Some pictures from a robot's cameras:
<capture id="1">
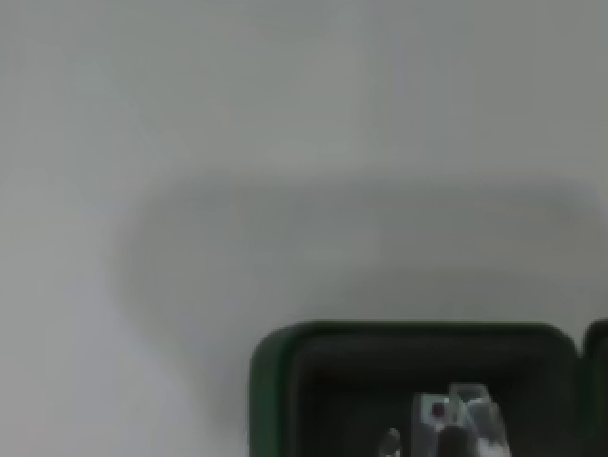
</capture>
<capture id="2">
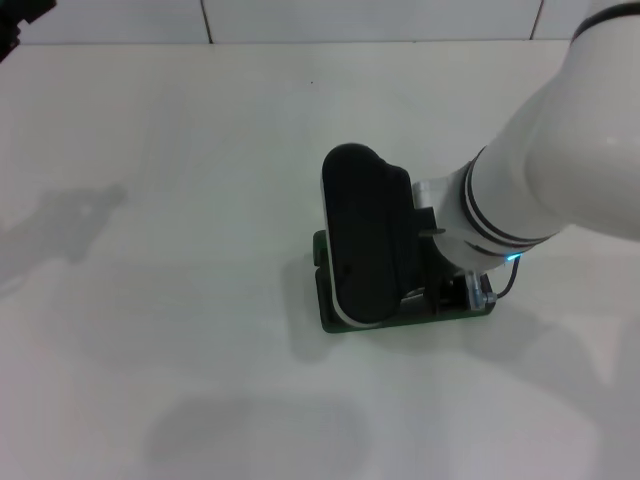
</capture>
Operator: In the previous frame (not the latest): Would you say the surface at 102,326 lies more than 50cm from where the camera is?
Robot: No
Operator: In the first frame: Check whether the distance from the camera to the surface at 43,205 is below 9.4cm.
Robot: No
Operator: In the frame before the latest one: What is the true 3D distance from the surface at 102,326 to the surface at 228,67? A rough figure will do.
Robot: 6cm
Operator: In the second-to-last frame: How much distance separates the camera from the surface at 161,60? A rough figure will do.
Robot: 22cm
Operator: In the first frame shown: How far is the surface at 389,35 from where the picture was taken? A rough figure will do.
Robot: 24cm
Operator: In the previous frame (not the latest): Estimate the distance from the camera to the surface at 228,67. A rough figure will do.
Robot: 23cm
